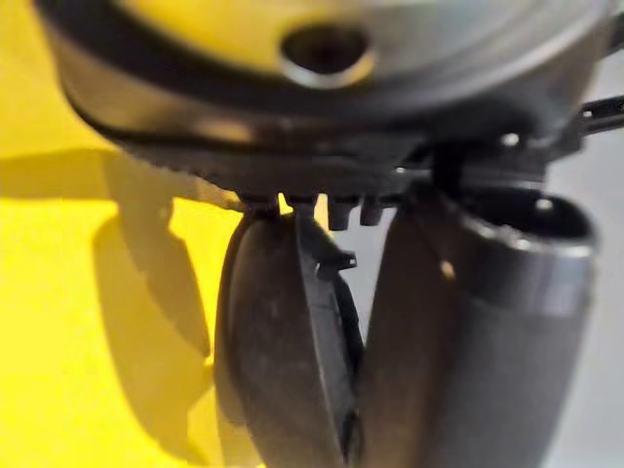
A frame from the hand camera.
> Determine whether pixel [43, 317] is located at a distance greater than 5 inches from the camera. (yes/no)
no
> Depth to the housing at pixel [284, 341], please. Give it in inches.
4.7 inches
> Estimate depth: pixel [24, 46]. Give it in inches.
2.4 inches
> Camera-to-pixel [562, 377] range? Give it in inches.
1.8 inches
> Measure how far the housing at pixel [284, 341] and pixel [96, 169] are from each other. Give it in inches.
3.4 inches
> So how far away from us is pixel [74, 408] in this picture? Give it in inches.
2.6 inches
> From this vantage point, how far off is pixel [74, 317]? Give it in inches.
2.7 inches
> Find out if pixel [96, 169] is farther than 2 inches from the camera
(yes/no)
yes
